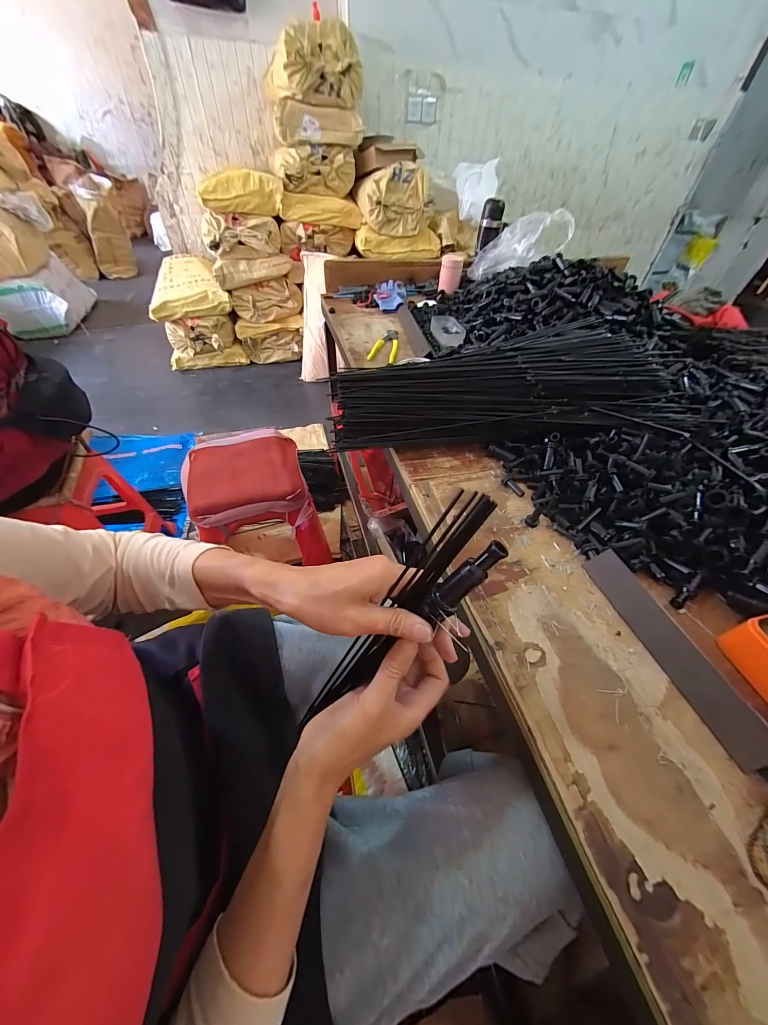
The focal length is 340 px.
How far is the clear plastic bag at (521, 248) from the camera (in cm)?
96.1
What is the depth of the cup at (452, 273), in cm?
106.0
